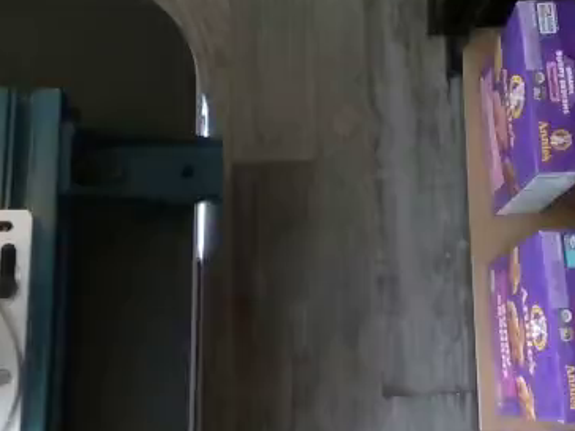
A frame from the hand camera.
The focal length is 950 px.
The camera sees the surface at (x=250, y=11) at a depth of 1007 mm.
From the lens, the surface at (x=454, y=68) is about 976 mm away.
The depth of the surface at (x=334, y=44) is 1000 mm.
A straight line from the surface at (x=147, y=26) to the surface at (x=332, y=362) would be 416 mm long.
